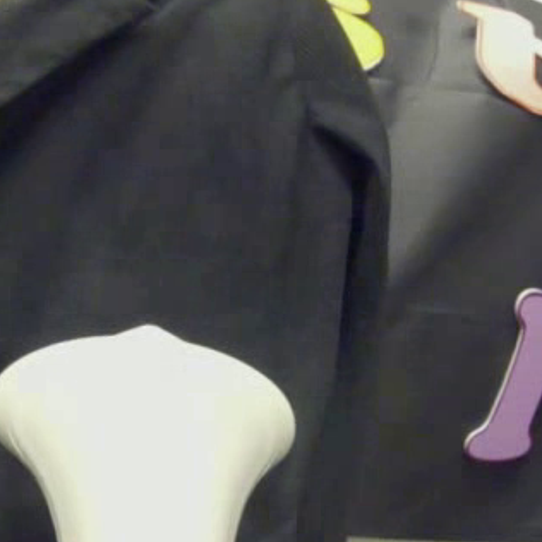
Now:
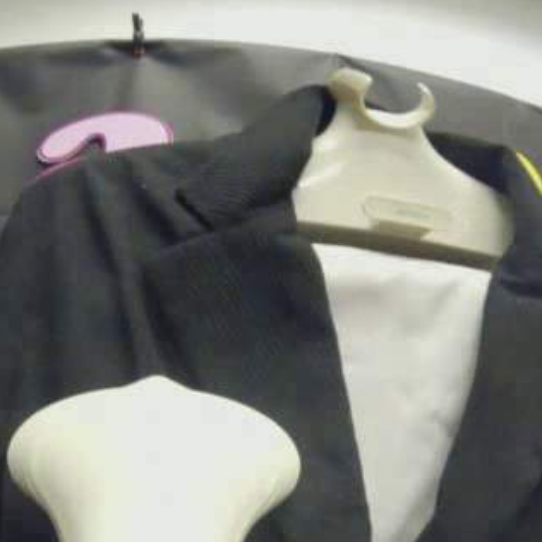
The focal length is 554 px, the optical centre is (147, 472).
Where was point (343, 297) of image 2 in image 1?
out of view
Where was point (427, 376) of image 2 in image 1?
out of view
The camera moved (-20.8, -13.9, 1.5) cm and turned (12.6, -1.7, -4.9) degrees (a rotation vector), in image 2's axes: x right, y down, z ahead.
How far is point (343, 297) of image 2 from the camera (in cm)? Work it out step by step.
Same point in image 1: out of view, so can't triangulate
Estimated depth ~ 22.0 cm
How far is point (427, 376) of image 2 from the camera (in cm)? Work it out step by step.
Same point in image 1: out of view, so can't triangulate
Estimated depth ~ 21.6 cm
